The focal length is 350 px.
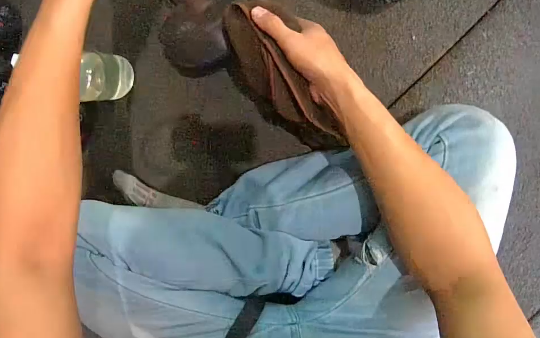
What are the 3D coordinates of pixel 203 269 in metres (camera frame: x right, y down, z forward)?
(-0.086, 0.128, 0.430)

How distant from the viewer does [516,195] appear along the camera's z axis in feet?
1.493

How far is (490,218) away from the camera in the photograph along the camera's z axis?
337mm

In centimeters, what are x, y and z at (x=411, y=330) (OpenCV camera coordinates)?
(17.4, 20.6, 38.0)

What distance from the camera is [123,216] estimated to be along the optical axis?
0.424 m

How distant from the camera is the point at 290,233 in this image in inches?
18.40

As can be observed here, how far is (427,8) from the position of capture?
1.382 feet

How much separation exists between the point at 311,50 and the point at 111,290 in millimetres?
360

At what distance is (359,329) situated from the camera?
391mm

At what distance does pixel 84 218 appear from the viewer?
1.278 feet

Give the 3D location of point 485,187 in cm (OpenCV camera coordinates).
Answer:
(23.2, 2.3, 32.6)

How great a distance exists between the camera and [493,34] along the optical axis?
0.408 meters

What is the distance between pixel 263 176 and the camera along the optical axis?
0.490m
